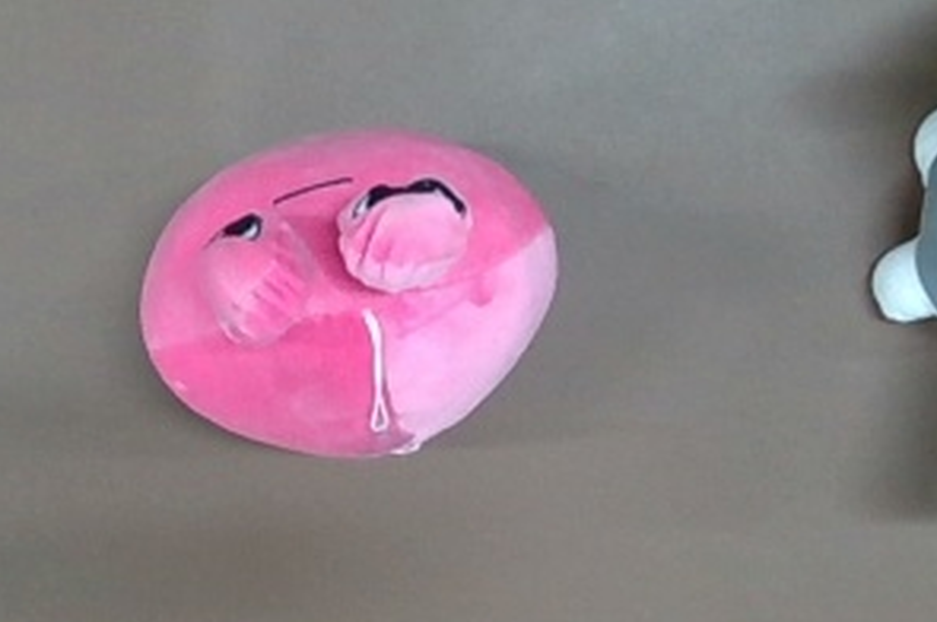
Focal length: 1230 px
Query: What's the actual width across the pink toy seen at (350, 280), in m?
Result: around 0.181 m
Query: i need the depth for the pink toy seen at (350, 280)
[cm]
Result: around 48.6 cm
